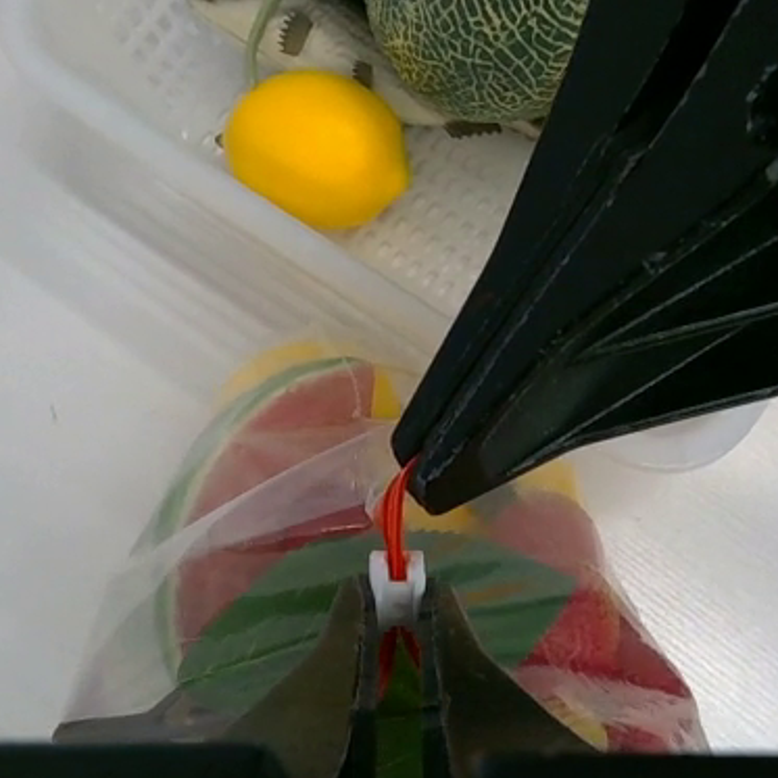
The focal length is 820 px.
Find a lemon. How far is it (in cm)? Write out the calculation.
Location: (313, 138)
Opposite edges: (242, 96), (397, 195)
Size in the image = √((397 − 242)² + (195 − 96)²) = 184 px
Real size ≈ 8.1 cm
Distance = focal length × real size / size in the image = 820 × 8.1 / 184 = 36.1 cm
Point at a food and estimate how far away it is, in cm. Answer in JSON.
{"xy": [484, 55], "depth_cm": 31.2}
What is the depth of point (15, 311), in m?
0.421
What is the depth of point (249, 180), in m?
0.369
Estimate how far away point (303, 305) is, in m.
0.414
